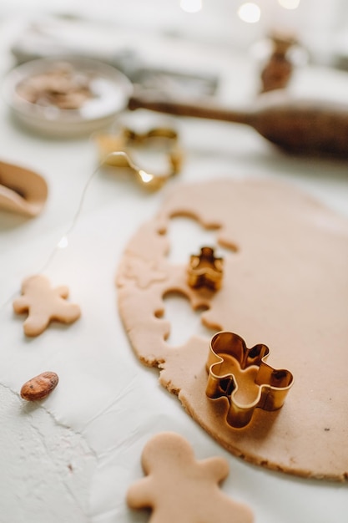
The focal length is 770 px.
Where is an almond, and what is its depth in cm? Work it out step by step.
Pixel: (39, 386)
Edges: (22, 396), (57, 376)
Size in pixels = √((57 - 22)² + (396 - 376)²) = 40 px
Real size ≈ 2.3 cm
Depth = focal length × real size / size in pixels = 770 × 2.3 / 40 = 44.3 cm
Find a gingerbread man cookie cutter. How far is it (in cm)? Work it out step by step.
Pixel: (248, 373)
Edges: (212, 337), (271, 410)
Size in pixels = √((271 - 212)² + (410 - 337)²) = 94 px
Real size ≈ 5.3 cm
Depth = focal length × real size / size in pixels = 770 × 5.3 / 94 = 43.4 cm
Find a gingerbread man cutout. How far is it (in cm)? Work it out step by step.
Pixel: (43, 305)
Edges: (17, 298), (79, 316)
Size in pixels = √((79 - 17)² + (316 - 298)²) = 65 px
Real size ≈ 4.0 cm
Depth = focal length × real size / size in pixels = 770 × 4.0 / 65 = 47.4 cm
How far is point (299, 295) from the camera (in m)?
0.51
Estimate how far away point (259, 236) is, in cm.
55.0
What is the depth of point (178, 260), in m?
0.53
